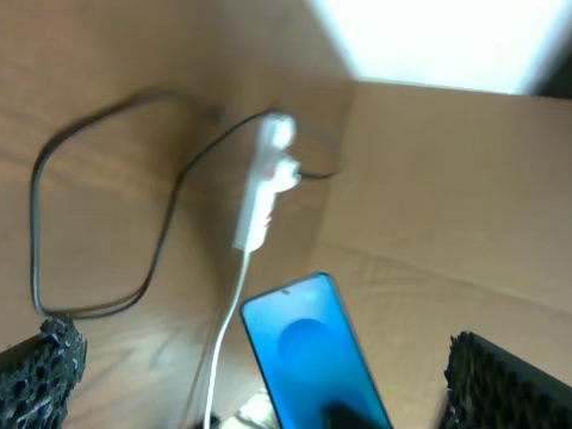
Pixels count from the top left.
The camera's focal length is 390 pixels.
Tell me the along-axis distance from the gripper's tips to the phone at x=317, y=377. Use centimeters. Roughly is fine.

13 centimeters

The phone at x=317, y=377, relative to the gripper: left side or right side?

right

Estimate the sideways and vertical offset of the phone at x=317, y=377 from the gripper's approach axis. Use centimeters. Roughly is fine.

4 centimeters to the right, 16 centimeters down

